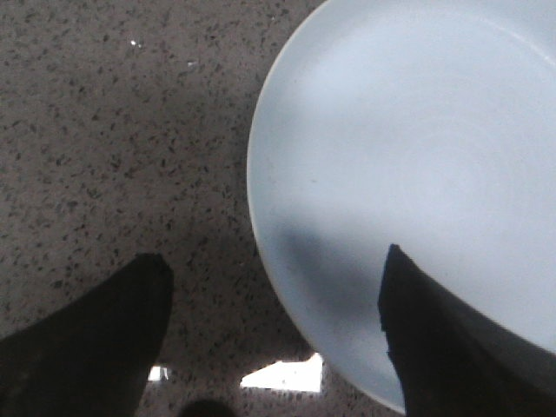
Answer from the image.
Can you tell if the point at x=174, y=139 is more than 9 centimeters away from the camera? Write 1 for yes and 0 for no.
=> 1
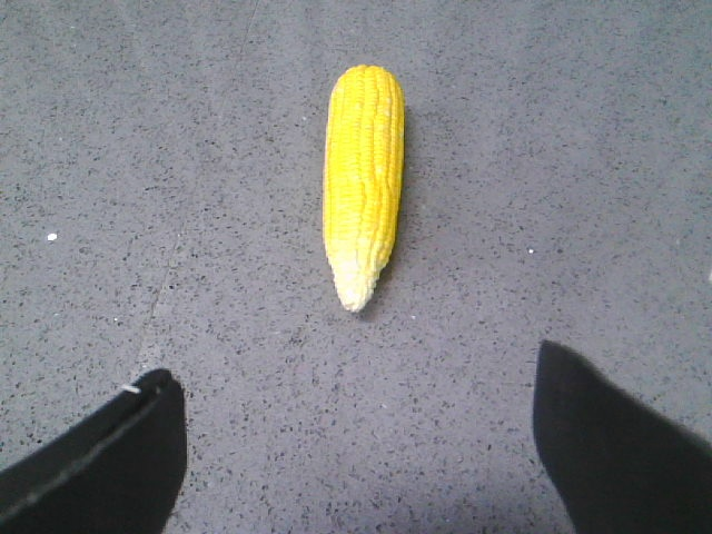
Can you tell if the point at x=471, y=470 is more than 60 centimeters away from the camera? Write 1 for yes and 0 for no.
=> 0
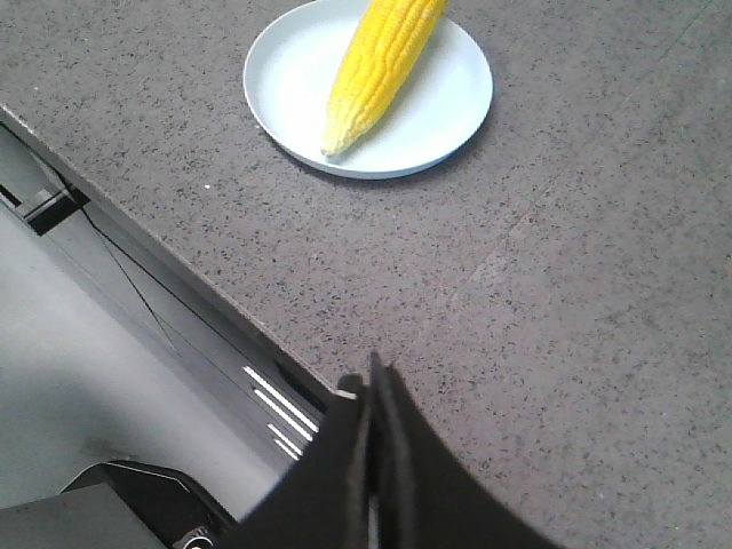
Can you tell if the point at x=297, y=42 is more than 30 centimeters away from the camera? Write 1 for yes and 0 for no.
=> 1
